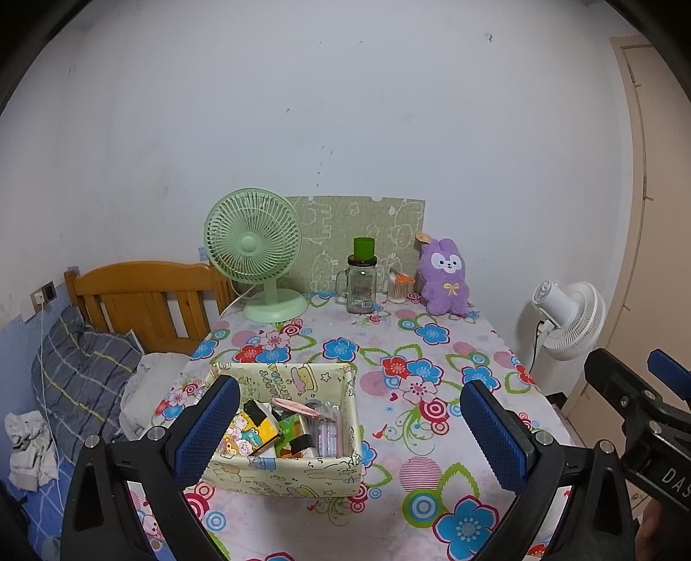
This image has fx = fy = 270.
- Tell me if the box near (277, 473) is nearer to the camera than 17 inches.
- Yes.
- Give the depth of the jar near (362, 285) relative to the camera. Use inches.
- 25.5 inches.
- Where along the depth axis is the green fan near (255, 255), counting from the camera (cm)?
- 51.5 centimetres.
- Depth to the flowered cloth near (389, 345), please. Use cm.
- 55.2 centimetres.
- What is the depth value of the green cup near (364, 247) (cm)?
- 61.7 centimetres.
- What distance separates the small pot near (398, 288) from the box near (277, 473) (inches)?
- 22.6 inches.
